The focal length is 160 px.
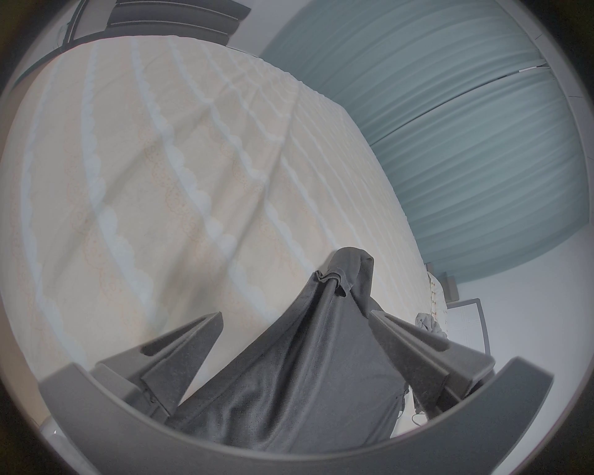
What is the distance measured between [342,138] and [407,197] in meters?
1.074

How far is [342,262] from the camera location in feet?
0.665

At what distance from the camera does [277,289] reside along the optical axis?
0.508 ft

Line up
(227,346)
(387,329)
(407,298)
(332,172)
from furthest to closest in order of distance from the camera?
1. (407,298)
2. (332,172)
3. (227,346)
4. (387,329)

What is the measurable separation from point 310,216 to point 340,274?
3.62 inches

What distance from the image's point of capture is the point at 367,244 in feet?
1.114

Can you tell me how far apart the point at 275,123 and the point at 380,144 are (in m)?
1.289

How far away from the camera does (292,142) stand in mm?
259

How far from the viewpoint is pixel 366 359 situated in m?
0.217

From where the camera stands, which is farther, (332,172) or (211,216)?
(332,172)

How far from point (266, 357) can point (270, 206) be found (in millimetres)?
155

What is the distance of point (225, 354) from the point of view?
102mm

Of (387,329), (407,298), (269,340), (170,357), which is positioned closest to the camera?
(170,357)

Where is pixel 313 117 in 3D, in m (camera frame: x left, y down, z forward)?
(-0.051, -0.344, 0.394)

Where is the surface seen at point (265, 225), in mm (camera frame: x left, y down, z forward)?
(33, -13, 169)

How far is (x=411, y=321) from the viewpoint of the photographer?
1.497ft

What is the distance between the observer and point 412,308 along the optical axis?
1.627 ft

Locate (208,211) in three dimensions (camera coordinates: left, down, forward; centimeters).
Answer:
(7.7, -2.3, 12.9)

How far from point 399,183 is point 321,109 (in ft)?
3.471

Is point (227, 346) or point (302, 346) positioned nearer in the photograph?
point (227, 346)

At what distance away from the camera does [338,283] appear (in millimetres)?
186

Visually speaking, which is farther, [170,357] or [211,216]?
[211,216]

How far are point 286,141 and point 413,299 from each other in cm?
71.3
